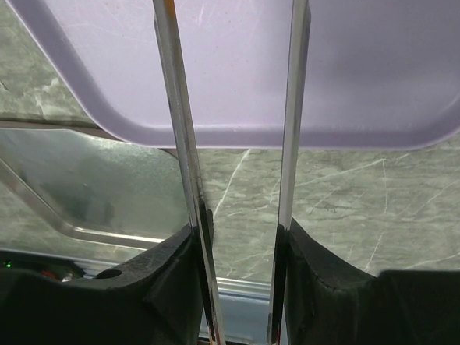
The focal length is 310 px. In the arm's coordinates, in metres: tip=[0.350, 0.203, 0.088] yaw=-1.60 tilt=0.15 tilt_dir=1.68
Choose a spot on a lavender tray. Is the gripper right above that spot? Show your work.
Lavender tray: at (402, 72)
Going straight down, the gripper lands at: (244, 218)
Error right in the image: about 0.069 m
Error up in the image: about 0.044 m
Image right, in the arm's axes = (cos(yaw), sin(yaw)) = (cos(-1.60), sin(-1.60)) = (-0.029, -1.000)
Image up, in the arm's axes = (-sin(yaw), cos(yaw)) = (1.000, -0.029)
Move = error right * image right + error up * image up = 0.069 * (-0.029, -1.000) + 0.044 * (1.000, -0.029) = (0.042, -0.070) m
Target = tip + move = (0.350, 0.203) + (0.042, -0.070) = (0.392, 0.133) m
Distance to move = sqrt(0.042^2 + (-0.070)^2) = 0.082 m
Lined up (within 0.02 m)? 0.082 >= 0.02, so no
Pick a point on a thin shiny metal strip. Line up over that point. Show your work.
Thin shiny metal strip: at (165, 22)
Going straight down, the gripper lands at: (244, 218)
Error right in the image: about -0.021 m
Error up in the image: about 0.089 m
Image right, in the arm's axes = (cos(yaw), sin(yaw)) = (cos(-1.60), sin(-1.60)) = (-0.029, -1.000)
Image up, in the arm's axes = (-sin(yaw), cos(yaw)) = (1.000, -0.029)
Move = error right * image right + error up * image up = -0.021 * (-0.029, -1.000) + 0.089 * (1.000, -0.029) = (0.090, 0.018) m
Target = tip + move = (0.350, 0.203) + (0.090, 0.018) = (0.440, 0.221) m
Distance to move = sqrt(0.090^2 + 0.018^2) = 0.092 m
Lined up before moving (within 0.02 m)? 0.092 >= 0.02, so no
